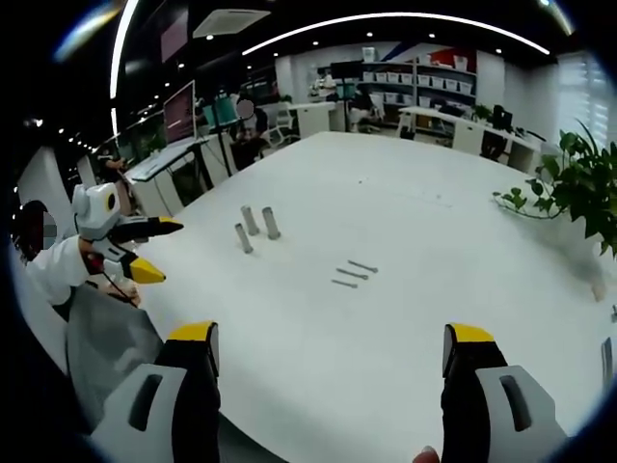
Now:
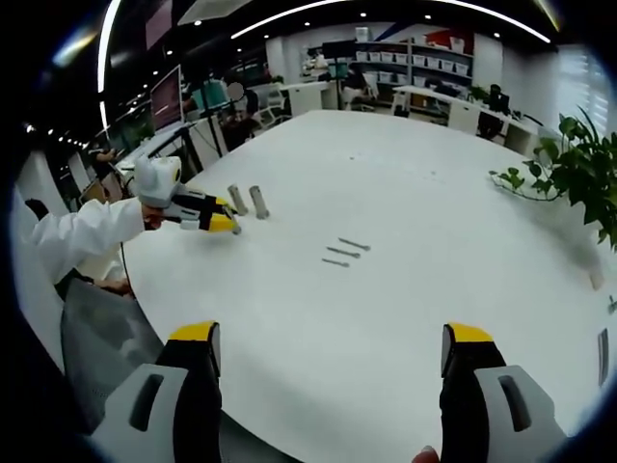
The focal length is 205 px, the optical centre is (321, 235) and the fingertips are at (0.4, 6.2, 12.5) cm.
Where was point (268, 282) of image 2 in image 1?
[278, 300]
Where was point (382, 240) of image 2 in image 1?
[388, 262]
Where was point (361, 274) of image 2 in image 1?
[368, 295]
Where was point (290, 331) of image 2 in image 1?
[298, 348]
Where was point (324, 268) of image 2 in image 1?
[333, 289]
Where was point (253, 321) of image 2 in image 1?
[261, 338]
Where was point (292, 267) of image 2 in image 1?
[302, 287]
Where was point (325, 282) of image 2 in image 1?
[334, 302]
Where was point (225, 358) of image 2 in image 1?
[223, 359]
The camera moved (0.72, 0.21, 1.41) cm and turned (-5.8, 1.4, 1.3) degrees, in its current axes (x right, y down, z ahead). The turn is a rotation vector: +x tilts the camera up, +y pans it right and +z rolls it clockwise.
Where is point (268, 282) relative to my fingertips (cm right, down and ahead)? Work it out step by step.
Match in image 1: (278, 300)
Lens distortion: small
Corrected for the turn = (278, 300) rotated by (5.8, -1.4, -1.3) degrees = (275, 279)
Disparity in x = 275 - 268 = 7 px, too small to triangulate
Depth ≈ 28.1 cm
Right of the camera ≈ -7.5 cm
Down from the camera ≈ 6.6 cm
Offset = (right, down, depth) - fingertips = (-7.5, 6.6, 28.1) - (0.4, 6.2, 12.5) = (-7.9, 0.4, 15.6) cm
If I closed now, would that point be between the fingertips? no
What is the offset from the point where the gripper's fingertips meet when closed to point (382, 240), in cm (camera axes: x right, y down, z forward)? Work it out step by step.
Match in image 1: (388, 262)
Lens distortion: small
Corrected for the turn = (388, 262) rotated by (5.8, -1.4, -1.3) degrees = (382, 240)
Disparity in x = 382 - 382 = 0 px, too small to triangulate
Depth ≈ 31.4 cm
Right of the camera ≈ 9.7 cm
Down from the camera ≈ 0.7 cm
Offset = (right, down, depth) - fingertips = (9.7, 0.7, 31.4) - (0.4, 6.2, 12.5) = (9.3, -5.5, 18.9) cm
If I closed now, would that point be between the fingertips? no
